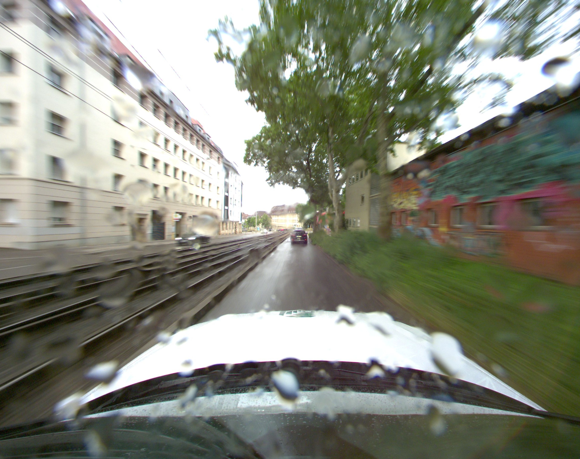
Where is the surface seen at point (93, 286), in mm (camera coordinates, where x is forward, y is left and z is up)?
(5534, 5124, -1465)

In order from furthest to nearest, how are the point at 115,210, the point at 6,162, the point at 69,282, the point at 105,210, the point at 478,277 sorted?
the point at 115,210 > the point at 105,210 > the point at 6,162 > the point at 69,282 > the point at 478,277

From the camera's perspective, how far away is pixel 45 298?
15.2 feet

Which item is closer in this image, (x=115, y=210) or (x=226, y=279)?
(x=226, y=279)

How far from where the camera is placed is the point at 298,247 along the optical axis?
60.6 ft

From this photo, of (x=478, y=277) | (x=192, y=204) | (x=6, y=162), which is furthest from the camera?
(x=192, y=204)

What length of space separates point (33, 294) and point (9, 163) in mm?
15975

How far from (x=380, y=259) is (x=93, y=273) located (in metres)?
9.29

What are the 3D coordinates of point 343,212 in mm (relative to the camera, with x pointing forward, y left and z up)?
(39029, -8898, 2803)

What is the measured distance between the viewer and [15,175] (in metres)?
13.3

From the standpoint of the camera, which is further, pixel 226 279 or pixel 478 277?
pixel 226 279

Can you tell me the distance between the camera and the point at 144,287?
5416mm

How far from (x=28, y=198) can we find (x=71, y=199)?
224 cm

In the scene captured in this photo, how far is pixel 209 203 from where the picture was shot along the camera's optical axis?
41032mm

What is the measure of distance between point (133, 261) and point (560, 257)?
14.6 meters

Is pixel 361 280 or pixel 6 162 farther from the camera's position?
pixel 6 162

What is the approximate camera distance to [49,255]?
40.4ft

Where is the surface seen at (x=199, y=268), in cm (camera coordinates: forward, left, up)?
(879, 383, -161)

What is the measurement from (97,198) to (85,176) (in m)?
1.78

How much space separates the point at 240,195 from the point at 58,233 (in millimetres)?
52879

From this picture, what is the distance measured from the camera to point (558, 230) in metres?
5.48

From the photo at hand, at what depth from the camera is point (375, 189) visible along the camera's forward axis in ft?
77.4

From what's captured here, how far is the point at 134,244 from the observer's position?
19259 millimetres
